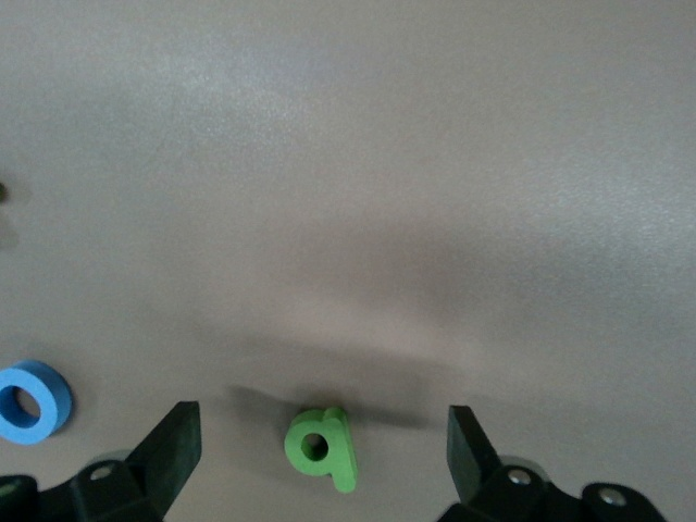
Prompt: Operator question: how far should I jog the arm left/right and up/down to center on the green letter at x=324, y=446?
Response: 0 millimeters to the left, 9 millimeters down

